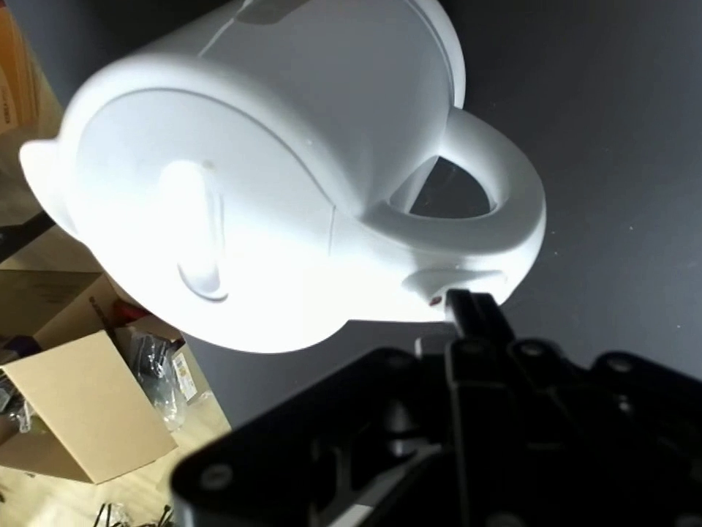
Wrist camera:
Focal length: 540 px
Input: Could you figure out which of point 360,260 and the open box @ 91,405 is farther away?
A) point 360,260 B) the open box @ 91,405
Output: B) the open box @ 91,405
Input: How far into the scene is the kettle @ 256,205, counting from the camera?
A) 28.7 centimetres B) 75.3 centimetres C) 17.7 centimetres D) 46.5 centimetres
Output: C) 17.7 centimetres
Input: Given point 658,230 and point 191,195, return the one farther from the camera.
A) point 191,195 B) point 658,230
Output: B) point 658,230
